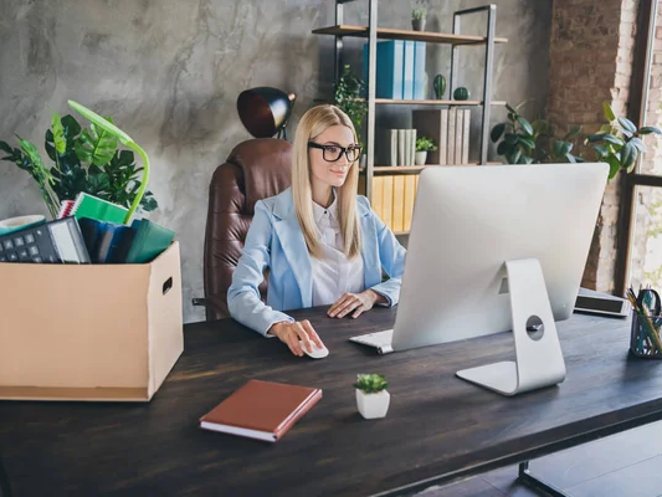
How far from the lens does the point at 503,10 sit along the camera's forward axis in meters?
4.45

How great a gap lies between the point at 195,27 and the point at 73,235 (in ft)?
8.16

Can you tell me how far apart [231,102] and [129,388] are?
257 cm

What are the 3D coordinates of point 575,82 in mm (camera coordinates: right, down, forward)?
(1671, -1133, 4520)

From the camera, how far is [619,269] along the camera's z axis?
14.9 ft

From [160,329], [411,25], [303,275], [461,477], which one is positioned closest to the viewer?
[461,477]

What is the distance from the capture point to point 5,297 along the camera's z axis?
1197 millimetres

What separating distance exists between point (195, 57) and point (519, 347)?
2.67m

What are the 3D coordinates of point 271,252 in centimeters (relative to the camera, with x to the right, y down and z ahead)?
(-19, 1, 209)

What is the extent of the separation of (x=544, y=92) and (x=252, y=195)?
2989 millimetres

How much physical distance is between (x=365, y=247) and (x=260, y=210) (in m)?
0.38

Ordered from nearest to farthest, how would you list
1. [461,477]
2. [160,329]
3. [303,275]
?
[461,477] < [160,329] < [303,275]

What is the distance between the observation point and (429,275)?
1.29 meters

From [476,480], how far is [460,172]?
5.03ft

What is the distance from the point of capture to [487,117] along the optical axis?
13.4 ft

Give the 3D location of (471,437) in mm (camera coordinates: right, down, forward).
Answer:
(243, 328, 1143)

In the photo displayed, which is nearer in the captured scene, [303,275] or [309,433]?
[309,433]

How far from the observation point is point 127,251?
50.6 inches

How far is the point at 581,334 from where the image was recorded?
5.63ft

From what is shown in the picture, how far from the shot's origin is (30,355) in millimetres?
1231

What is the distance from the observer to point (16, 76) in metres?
3.07

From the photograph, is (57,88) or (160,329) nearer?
(160,329)

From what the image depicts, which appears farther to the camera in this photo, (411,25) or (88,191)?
(411,25)
